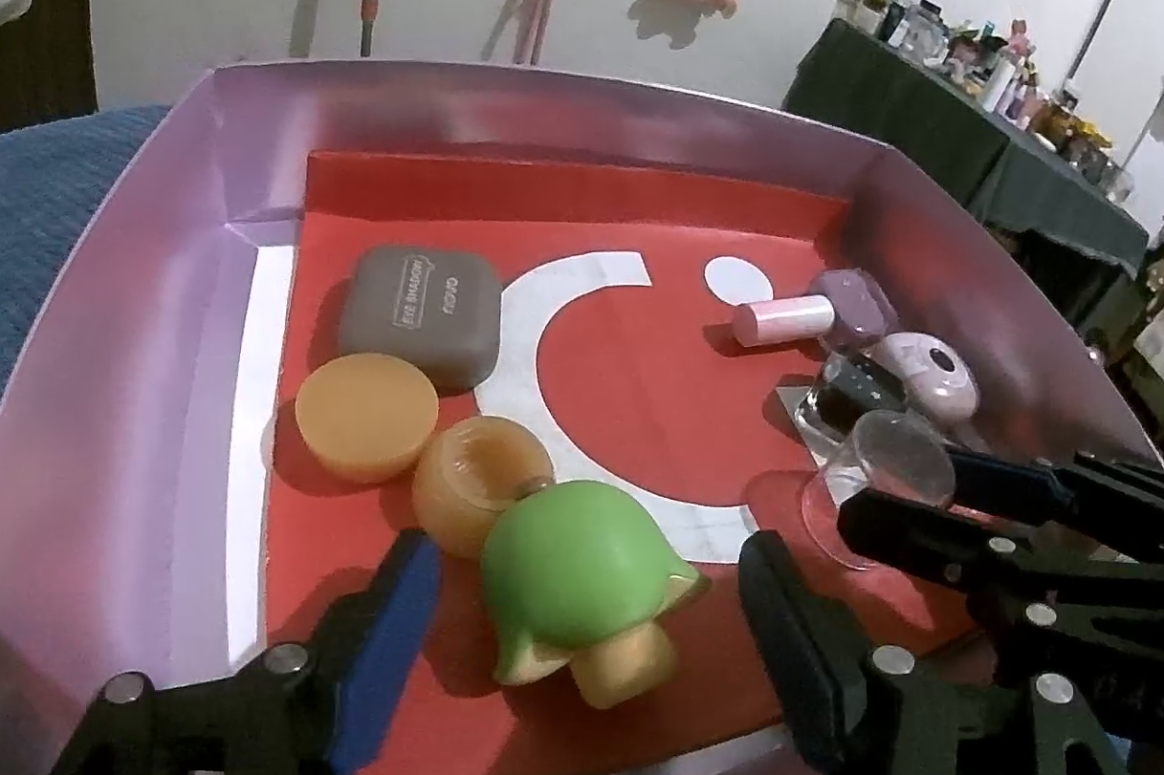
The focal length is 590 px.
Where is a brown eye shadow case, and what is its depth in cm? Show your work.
Position in the image: (420, 332)
Edge pixels: (341, 312), (501, 325)
Span in the image = sqrt((501 - 341)**2 + (325 - 312)**2) = 161 px
Actual span ~ 4.8 cm
Depth = focal length * actual span / span in the image = 590 * 4.8 / 161 = 17.6 cm
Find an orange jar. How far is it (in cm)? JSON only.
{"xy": [477, 481], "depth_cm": 13.6}
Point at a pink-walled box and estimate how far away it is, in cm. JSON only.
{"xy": [112, 372], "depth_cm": 10.3}
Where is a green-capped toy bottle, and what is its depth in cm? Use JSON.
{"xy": [582, 582], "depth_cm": 10.6}
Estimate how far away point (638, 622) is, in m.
0.105
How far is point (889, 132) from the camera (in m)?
1.168
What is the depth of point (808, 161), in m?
0.258
